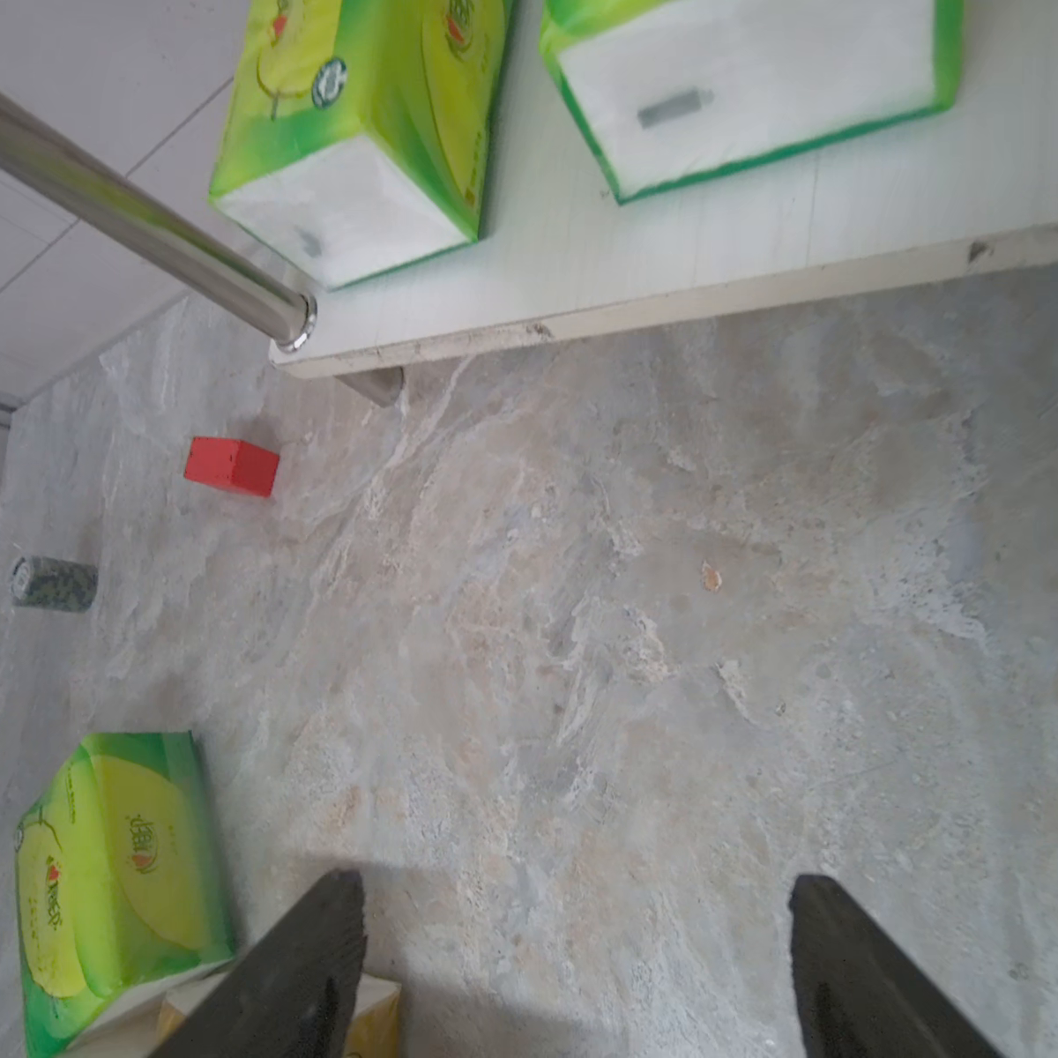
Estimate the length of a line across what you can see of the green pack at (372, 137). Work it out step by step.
Real size ≈ 10.3 cm
Edge pixels: (229, 116), (488, 154)
Size in pixels = √((488 − 229)² + (154 − 116)²) = 262 px
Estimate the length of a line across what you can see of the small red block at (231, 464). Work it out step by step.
Real size ≈ 6.2 cm
Edge pixels: (190, 454), (274, 476)
Size in pixels = √((274 − 190)² + (476 − 454)²) = 87 px
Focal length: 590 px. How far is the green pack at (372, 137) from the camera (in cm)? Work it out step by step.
Depth = focal length × real size ÷ size in pixels = 590 × 10.3 ÷ 262 = 23.2 cm
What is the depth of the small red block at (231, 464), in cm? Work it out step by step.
Depth = focal length × real size ÷ size in pixels = 590 × 6.2 ÷ 87 = 42.0 cm
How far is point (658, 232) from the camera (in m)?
0.208
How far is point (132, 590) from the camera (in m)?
0.486
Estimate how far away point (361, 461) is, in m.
0.370
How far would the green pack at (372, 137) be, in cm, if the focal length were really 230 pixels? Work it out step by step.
Depth = focal length × real size ÷ size in pixels = 230 × 10.3 ÷ 262 = 9.0 cm
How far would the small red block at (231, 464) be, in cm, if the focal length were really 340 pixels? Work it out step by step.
Depth = focal length × real size ÷ size in pixels = 340 × 6.2 ÷ 87 = 24.2 cm
